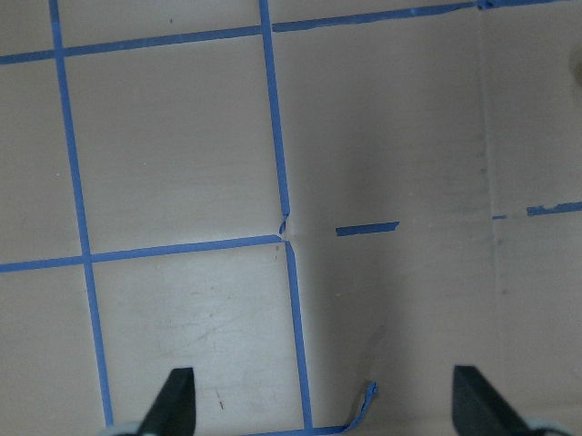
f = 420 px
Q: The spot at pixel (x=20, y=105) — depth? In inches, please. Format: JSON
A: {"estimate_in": 19.3}
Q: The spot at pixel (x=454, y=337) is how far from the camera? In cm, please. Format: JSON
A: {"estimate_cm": 50.2}
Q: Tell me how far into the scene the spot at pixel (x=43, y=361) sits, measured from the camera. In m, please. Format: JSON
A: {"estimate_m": 0.509}
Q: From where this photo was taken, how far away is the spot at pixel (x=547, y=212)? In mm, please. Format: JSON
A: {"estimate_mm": 491}
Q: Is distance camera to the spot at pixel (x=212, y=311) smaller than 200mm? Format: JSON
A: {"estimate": false}
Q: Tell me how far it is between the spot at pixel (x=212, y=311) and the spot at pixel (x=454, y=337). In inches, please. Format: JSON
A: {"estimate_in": 11.4}
